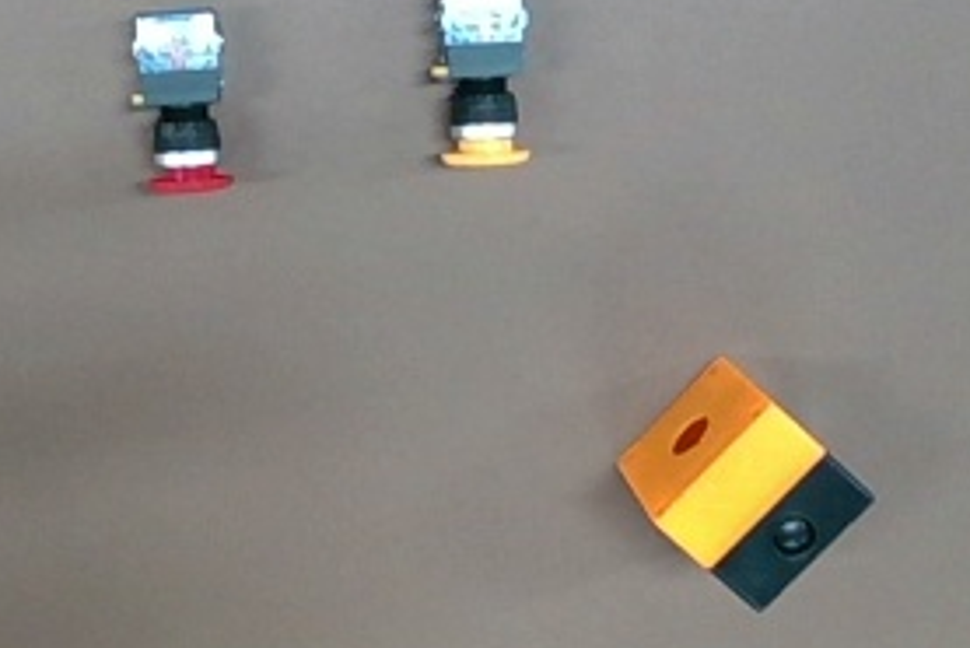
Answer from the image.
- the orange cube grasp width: 93 mm
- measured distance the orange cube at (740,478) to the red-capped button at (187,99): 282 mm
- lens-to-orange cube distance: 569 mm
